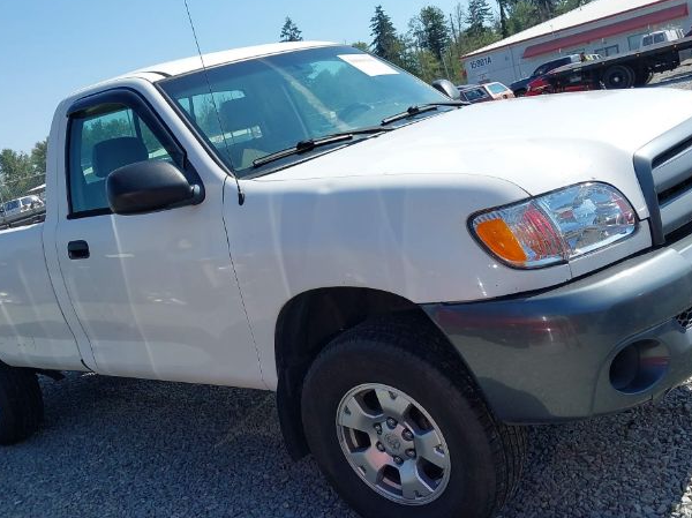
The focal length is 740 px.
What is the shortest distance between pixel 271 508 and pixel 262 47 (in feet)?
7.80

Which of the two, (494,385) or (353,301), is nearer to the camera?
(494,385)

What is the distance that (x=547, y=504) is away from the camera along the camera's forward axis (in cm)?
290

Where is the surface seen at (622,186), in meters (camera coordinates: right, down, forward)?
(0.89, -0.24, 2.42)

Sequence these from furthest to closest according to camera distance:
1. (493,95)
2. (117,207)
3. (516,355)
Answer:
(493,95), (117,207), (516,355)

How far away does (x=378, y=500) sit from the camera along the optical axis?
9.27 ft

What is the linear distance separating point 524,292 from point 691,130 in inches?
41.6

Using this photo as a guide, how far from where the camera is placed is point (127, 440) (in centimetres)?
456

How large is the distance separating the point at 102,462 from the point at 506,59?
193 feet

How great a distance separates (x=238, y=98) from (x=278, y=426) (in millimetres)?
1879

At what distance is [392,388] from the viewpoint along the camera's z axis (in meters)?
2.61

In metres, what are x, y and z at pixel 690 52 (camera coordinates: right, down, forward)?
(11.05, -6.63, 24.11)

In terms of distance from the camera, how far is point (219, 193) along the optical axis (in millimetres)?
2996

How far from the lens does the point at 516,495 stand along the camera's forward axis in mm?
3010

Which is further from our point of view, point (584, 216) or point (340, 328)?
point (340, 328)

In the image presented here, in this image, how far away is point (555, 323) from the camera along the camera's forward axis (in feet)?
7.30

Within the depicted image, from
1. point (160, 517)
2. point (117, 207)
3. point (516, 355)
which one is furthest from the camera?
point (160, 517)

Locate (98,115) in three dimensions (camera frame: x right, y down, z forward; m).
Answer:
(-1.26, -0.73, 3.74)

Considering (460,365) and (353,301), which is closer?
(460,365)

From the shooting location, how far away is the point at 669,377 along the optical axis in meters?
2.36

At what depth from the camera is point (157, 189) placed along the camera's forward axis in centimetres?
290

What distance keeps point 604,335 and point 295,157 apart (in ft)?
4.93

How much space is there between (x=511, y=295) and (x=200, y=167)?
1457mm
